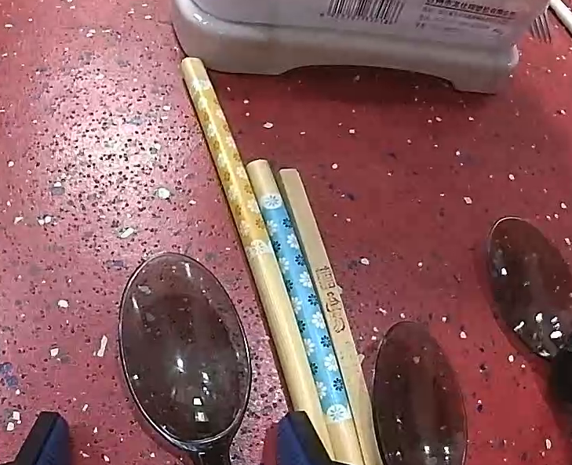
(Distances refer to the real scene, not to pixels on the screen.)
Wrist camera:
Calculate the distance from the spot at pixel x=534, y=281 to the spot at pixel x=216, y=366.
105 millimeters.
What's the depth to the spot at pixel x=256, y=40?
143 millimeters.
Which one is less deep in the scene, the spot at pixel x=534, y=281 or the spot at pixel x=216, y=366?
The spot at pixel x=216, y=366.
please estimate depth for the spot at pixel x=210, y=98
141 millimeters.
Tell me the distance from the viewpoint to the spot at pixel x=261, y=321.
118 millimeters.
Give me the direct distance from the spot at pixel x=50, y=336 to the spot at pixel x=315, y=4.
119 millimeters.
